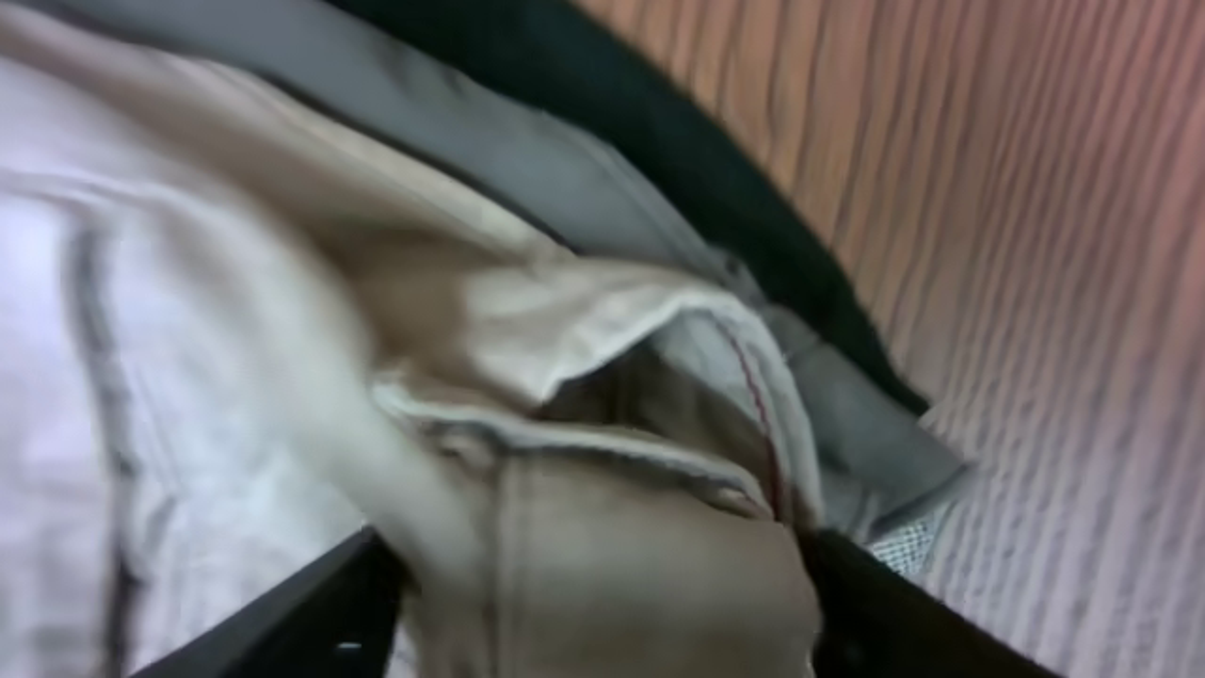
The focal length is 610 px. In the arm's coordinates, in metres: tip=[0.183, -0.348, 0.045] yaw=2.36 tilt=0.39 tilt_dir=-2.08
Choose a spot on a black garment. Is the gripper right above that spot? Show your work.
Black garment: at (530, 46)
Where the gripper would land: (595, 560)
Offset right in the picture ≈ -0.019 m
Offset up in the picture ≈ 0.093 m
Picture right, in the arm's axes = (cos(yaw), sin(yaw)) = (cos(2.36), sin(2.36)) = (-0.710, 0.704)
Picture up, in the arm's axes = (-sin(yaw), cos(yaw)) = (-0.704, -0.710)
Move = offset right × picture right + offset up × picture up = -0.019 × (-0.710, 0.704) + 0.093 × (-0.704, -0.710) = (-0.052, -0.079) m
Goal = tip + move = (0.183, -0.348) + (-0.052, -0.079) = (0.131, -0.427) m
Length of the move = √((-0.052)² + (-0.079)²) = 0.095 m
Lined up (within 0.02 m)? 0.095 ≥ 0.02, so no
